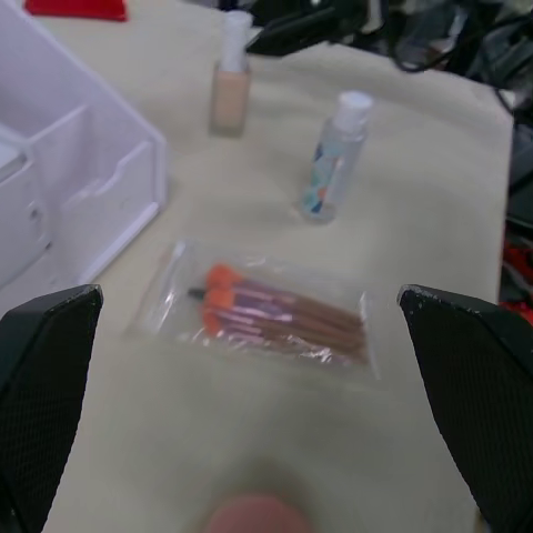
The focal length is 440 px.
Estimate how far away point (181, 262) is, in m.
0.319
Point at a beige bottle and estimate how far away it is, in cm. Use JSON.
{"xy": [231, 74], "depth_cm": 38.2}
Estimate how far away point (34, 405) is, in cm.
6.6
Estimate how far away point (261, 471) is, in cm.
22.1
